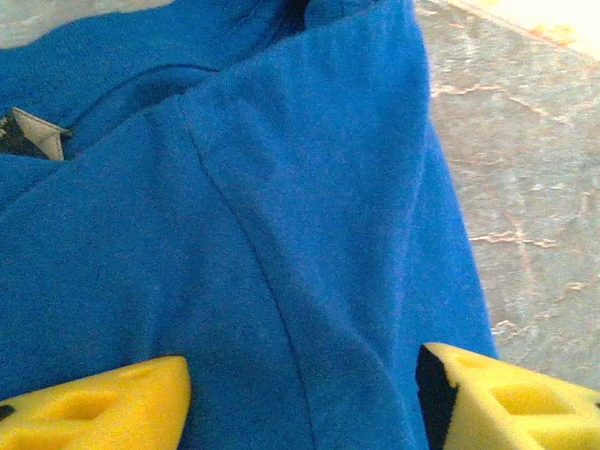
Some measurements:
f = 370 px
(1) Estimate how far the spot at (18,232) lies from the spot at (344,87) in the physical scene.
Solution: 9.9 cm
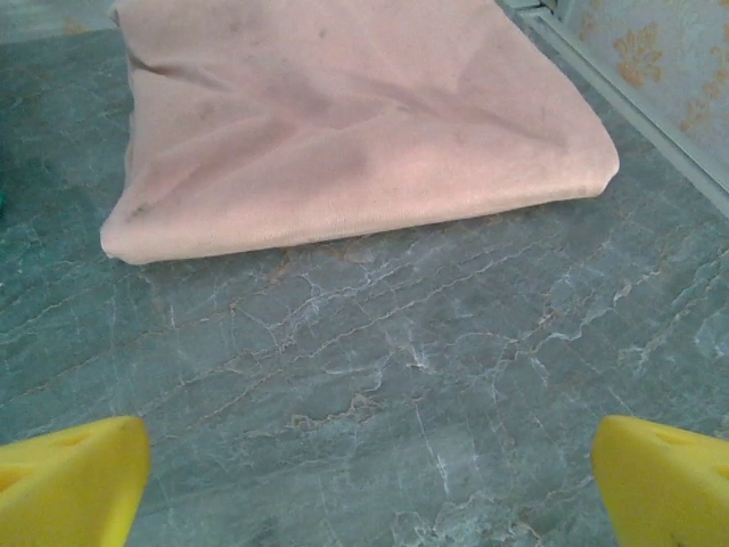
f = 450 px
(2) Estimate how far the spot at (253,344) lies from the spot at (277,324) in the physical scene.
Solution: 1.3 cm
